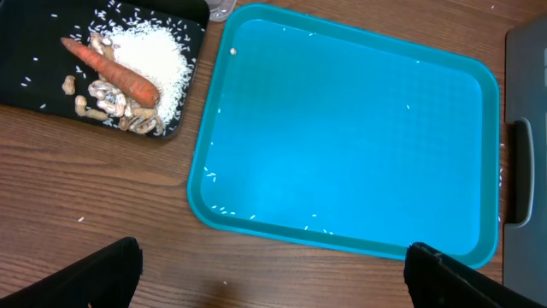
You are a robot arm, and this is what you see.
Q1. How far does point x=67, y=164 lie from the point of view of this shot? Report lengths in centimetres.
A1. 32.3 centimetres

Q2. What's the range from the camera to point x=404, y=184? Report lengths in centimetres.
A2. 38.0 centimetres

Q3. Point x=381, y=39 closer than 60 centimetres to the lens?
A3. Yes

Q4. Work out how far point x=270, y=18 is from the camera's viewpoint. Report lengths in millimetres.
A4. 387 millimetres

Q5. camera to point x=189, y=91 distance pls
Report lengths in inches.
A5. 13.6 inches

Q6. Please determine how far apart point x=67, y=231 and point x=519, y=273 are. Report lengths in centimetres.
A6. 56.1 centimetres

